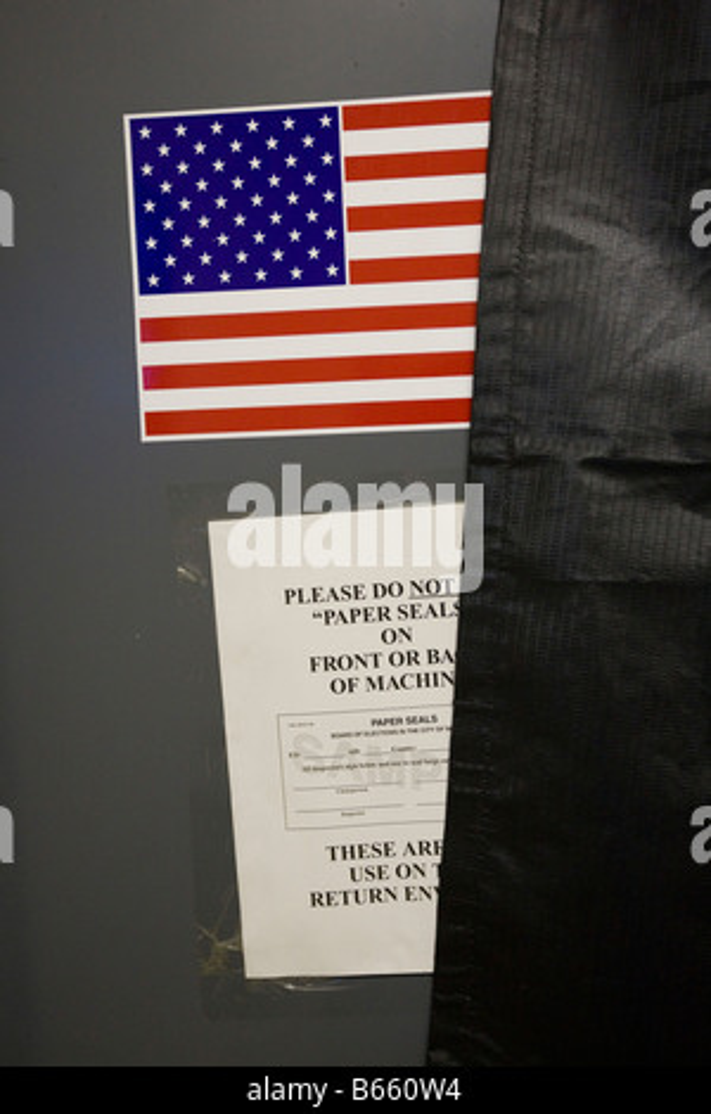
Checking: how far is the american flag sticker at pixel (x=306, y=264) from my camera right now? Answer in centimeters. Roughly is fine. Leave out the unit. -> 93
